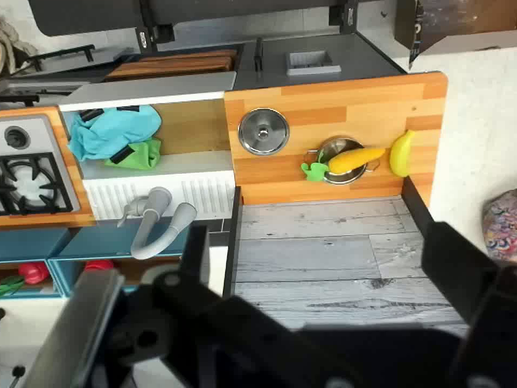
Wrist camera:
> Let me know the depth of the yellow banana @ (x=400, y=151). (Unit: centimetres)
75.2 centimetres
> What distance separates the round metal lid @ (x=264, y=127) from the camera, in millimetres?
752 millimetres
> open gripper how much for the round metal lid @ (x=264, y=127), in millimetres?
97 millimetres
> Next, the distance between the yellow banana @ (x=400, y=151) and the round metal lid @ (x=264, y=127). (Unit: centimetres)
26.3 centimetres
